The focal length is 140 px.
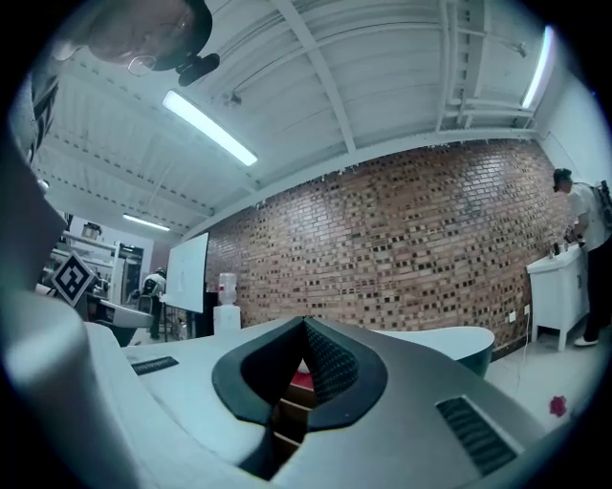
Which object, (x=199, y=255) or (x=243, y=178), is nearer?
(x=199, y=255)

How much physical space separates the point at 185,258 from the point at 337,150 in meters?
2.942

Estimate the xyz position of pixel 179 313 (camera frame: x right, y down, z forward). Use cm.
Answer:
(-293.1, 168.8, 264.5)

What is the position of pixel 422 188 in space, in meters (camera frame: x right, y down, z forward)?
(1.409, -0.643, 1.346)

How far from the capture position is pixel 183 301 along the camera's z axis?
1599 millimetres

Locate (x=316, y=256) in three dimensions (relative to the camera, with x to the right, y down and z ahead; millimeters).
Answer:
(176, 161, 1767)

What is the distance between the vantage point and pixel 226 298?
1994mm

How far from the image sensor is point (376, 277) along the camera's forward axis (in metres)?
1.385

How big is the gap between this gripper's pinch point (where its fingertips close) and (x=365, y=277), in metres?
1.526

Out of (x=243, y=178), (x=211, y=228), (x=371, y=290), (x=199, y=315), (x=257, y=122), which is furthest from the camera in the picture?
(x=211, y=228)

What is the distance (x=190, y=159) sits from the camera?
1930 mm

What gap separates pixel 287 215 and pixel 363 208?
109.7cm

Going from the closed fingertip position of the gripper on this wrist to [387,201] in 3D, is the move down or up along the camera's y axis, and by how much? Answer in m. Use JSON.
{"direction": "up", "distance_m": 0.538}

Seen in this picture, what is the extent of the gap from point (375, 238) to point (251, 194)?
259.3 centimetres

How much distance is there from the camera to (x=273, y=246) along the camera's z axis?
2120 mm

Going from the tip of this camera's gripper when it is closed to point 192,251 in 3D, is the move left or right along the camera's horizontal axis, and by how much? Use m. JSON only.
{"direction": "left", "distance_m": 1.491}

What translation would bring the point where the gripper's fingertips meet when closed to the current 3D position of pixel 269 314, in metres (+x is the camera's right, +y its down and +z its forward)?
(-0.446, 0.942, 1.765)

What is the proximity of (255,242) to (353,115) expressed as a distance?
241.3cm

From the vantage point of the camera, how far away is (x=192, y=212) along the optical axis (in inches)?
137.44

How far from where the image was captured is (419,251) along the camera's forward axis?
4.071 ft

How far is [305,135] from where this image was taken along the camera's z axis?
1863 millimetres

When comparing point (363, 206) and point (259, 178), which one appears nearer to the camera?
point (363, 206)

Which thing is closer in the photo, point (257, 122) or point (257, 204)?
point (257, 122)

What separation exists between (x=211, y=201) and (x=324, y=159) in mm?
2816

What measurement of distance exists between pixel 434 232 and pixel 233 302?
2811 mm

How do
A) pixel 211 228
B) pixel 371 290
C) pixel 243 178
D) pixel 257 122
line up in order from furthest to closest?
1. pixel 211 228
2. pixel 243 178
3. pixel 257 122
4. pixel 371 290

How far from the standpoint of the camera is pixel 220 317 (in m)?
1.780
